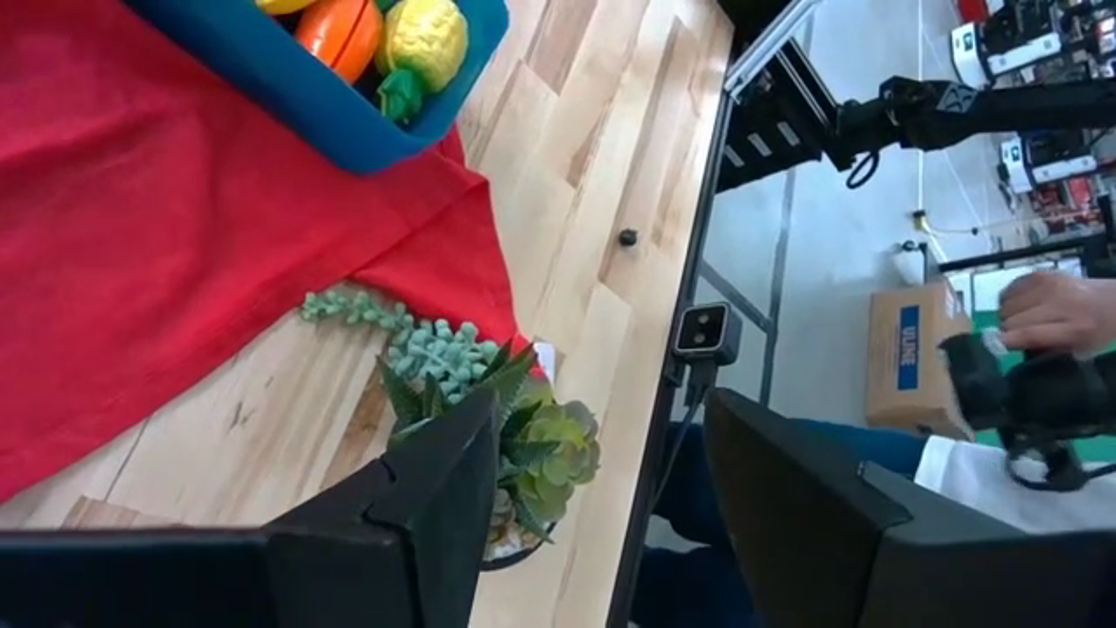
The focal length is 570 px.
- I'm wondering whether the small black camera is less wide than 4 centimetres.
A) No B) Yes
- A
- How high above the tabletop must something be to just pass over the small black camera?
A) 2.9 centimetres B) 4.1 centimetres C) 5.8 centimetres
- C
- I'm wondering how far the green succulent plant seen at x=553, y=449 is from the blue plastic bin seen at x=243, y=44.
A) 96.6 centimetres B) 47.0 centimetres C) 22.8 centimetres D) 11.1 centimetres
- C
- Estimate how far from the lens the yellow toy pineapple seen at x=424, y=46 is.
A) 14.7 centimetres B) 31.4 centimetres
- B
